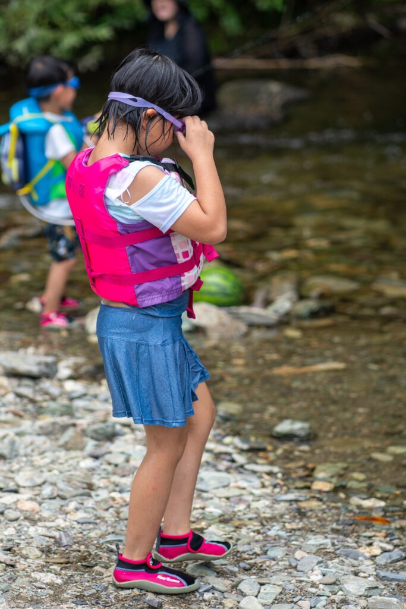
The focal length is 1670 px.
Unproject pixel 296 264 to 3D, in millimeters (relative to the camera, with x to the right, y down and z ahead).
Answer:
(806, -344, 14297)

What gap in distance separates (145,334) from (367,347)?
5592 mm

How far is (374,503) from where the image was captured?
7.39 meters

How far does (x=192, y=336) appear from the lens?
442 inches

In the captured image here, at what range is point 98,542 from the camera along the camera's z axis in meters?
6.49

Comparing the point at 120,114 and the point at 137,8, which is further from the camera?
the point at 137,8

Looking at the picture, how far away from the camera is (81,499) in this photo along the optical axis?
23.3ft

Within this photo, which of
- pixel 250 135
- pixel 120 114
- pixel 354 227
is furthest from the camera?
pixel 250 135

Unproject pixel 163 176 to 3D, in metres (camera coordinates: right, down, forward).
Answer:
(-0.12, -0.39, 5.10)

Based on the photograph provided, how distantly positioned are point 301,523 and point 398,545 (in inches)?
19.7

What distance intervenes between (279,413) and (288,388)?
25.2 inches

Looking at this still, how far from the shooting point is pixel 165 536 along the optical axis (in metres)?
6.04

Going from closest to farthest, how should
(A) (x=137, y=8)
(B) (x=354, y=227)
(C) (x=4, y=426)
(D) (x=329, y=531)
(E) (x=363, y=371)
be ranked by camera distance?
(D) (x=329, y=531) < (C) (x=4, y=426) < (E) (x=363, y=371) < (B) (x=354, y=227) < (A) (x=137, y=8)

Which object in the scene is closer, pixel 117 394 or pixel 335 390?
pixel 117 394

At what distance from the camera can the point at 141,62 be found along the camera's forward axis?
5.21m

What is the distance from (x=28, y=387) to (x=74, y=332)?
1.91m

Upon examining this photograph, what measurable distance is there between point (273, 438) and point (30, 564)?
2803 millimetres

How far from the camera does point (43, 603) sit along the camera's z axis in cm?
545

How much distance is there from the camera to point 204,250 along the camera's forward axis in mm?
5734

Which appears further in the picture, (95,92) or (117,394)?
(95,92)

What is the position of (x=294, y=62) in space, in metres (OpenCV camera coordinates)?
(1.66, -4.37, 30.12)

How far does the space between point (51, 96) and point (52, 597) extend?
19.2 feet

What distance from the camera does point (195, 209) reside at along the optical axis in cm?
514
